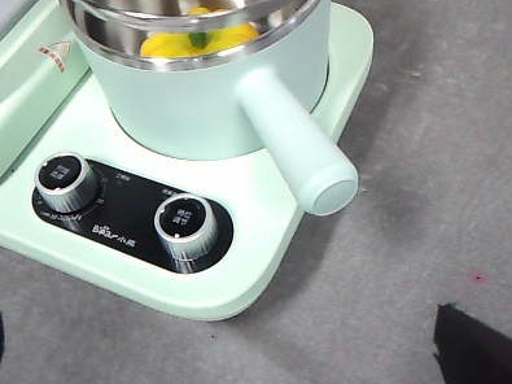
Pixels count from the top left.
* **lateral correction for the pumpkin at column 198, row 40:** left
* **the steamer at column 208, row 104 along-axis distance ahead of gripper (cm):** 21.0
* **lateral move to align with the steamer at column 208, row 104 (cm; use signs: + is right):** -0.6
